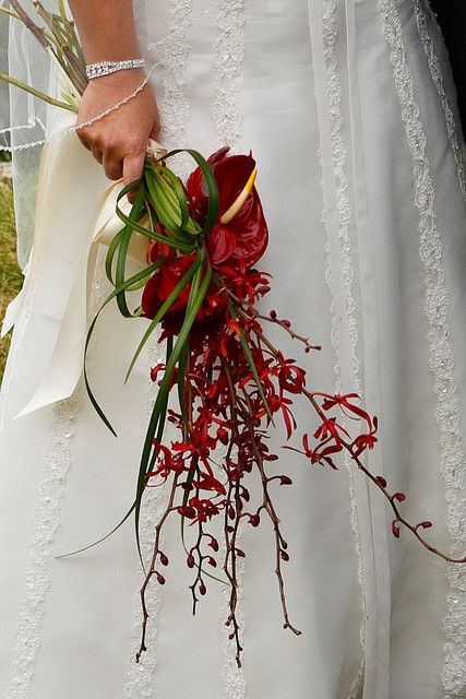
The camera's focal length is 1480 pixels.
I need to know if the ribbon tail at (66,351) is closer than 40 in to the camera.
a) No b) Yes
a
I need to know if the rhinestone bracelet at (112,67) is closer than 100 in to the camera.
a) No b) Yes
b
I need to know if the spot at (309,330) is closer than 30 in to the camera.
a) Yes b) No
b
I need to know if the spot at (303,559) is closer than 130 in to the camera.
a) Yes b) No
a
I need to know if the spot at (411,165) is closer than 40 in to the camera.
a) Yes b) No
b
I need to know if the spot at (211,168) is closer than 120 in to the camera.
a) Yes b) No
a
